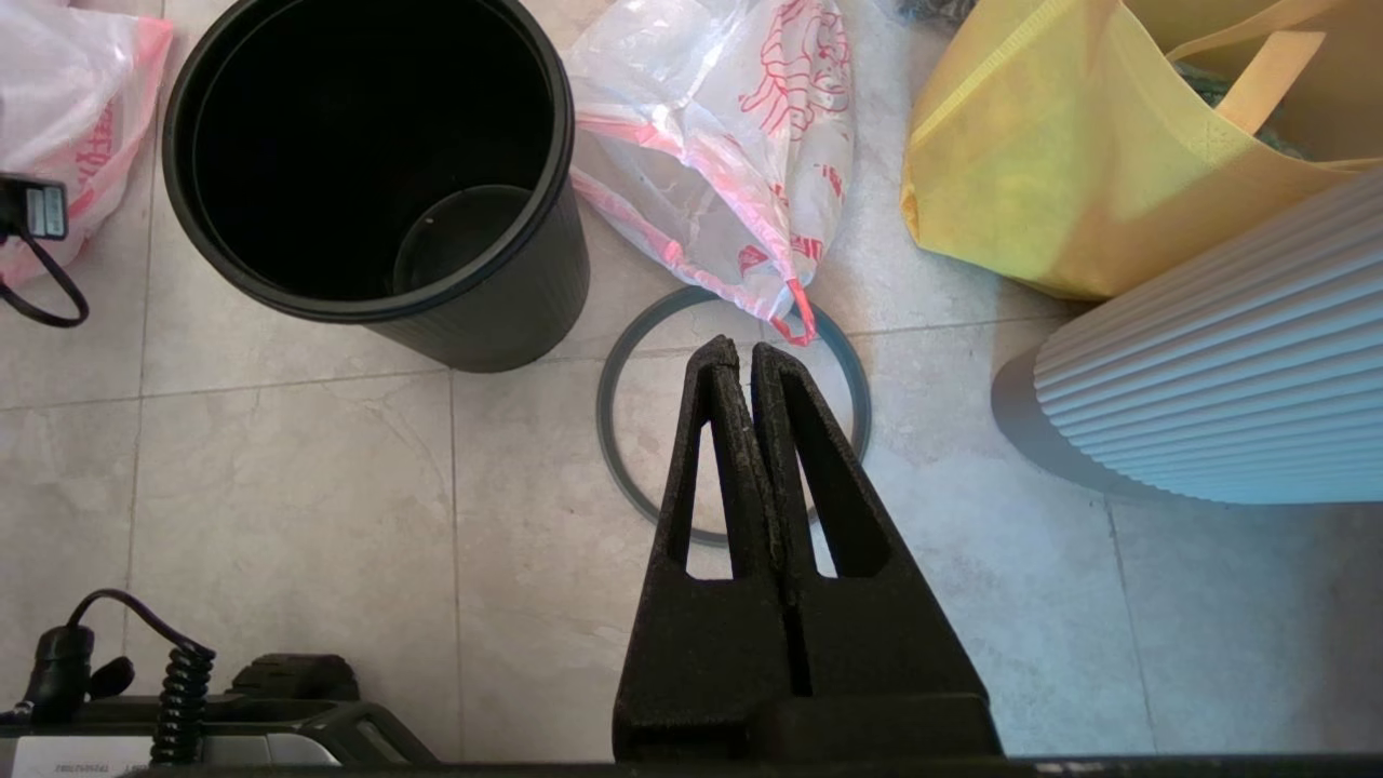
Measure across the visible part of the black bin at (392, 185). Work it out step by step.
Actual span ≈ 25.3 cm
Endpoints: (168, 185), (569, 185)
Span in pixels = 569 − 168 = 401 px
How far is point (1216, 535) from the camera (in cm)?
64.4
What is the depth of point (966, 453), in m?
0.659
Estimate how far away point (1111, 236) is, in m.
0.495
